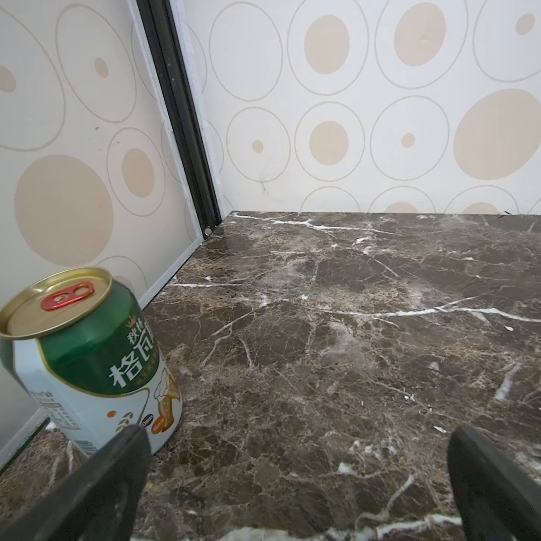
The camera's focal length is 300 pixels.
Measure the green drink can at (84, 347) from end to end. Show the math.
True size: about 12.0 cm
Edge pixels: (29, 286), (166, 440)
Size in the image = sqrt((166 - 29)^2 + (440 - 286)^2) = 206 px
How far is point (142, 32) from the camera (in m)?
0.399
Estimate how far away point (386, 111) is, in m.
0.418
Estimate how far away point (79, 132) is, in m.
0.324
